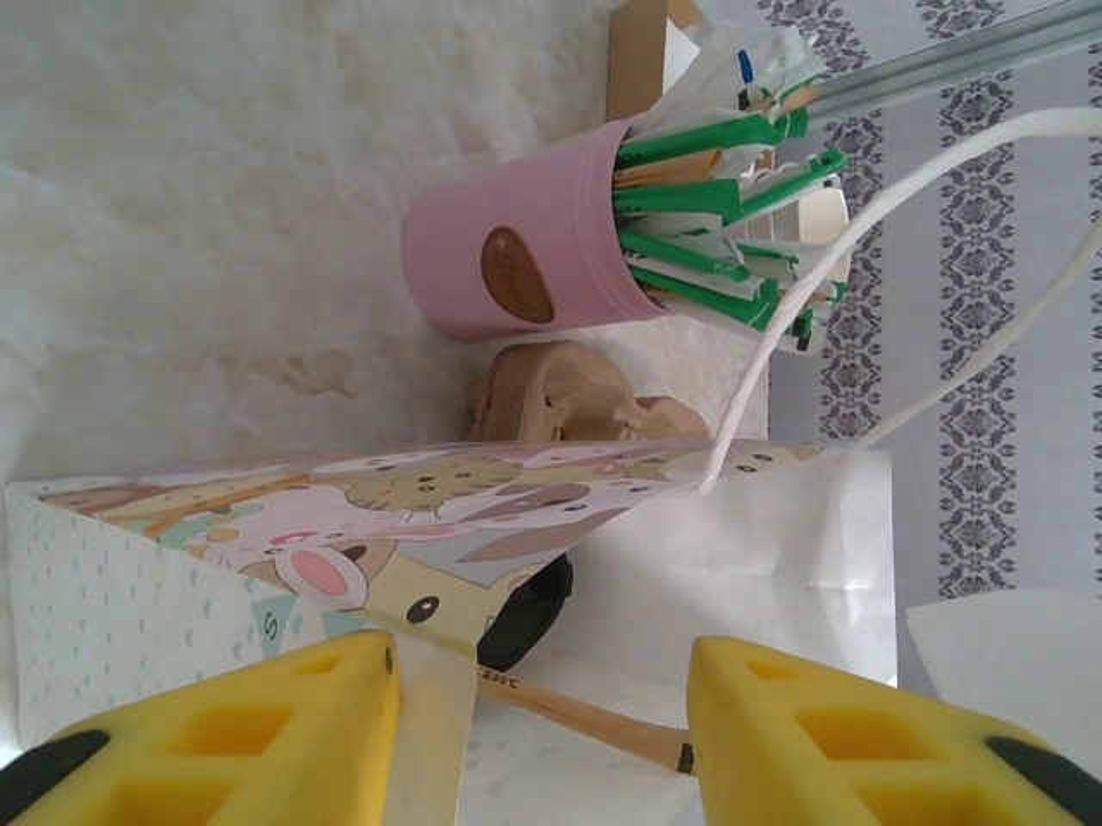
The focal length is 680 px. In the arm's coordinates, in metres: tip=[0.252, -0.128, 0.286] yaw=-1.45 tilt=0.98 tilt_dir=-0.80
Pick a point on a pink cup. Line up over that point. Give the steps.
Pink cup: pixel (510, 250)
Going straight down, the gripper lands at: (492, 652)
Error right in the image ≈ 0.180 m
Error up in the image ≈ 0.140 m
Image right, in the arm's axes = (cos(yaw), sin(yaw)) = (cos(-1.45), sin(-1.45)) = (0.121, -0.993)
Image up, in the arm's axes = (-sin(yaw), cos(yaw)) = (0.993, 0.121)
Move = error right × image right + error up × image up = 0.180 × (0.121, -0.993) + 0.140 × (0.993, 0.121) = (0.161, -0.162) m
Target = tip + move = (0.252, -0.128) + (0.161, -0.162) = (0.413, -0.290) m
Distance to move = √(0.161² + (-0.162)²) = 0.228 m
Already lined up (within 0.02 m)? 0.228 ≥ 0.02, so no
